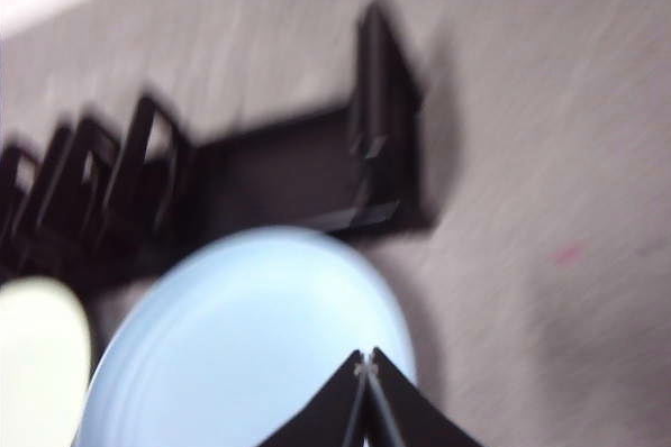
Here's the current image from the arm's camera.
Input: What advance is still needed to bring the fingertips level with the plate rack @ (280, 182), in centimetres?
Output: About 23.7 centimetres, forward only.
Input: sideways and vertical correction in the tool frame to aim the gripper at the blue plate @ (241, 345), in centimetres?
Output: The sideways and vertical offset from the gripper's axis to the blue plate @ (241, 345) is 7.7 centimetres to the left and 8.6 centimetres down.
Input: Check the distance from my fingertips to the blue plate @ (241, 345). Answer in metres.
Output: I'd put it at 0.193 metres.
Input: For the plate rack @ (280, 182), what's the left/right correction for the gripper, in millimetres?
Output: For the plate rack @ (280, 182): 60 millimetres to the left.
